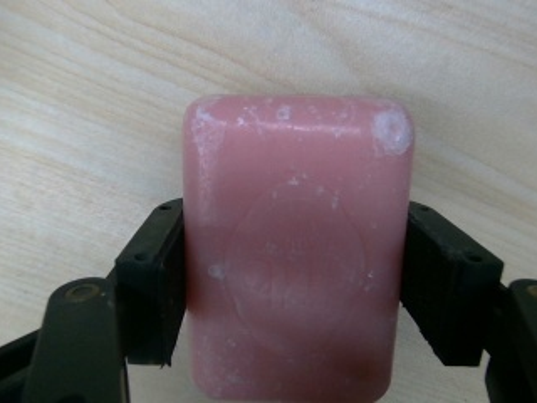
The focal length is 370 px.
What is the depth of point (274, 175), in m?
0.07
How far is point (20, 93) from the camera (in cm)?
11.3
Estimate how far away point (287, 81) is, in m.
0.11
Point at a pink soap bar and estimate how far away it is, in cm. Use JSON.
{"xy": [299, 160], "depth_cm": 7.4}
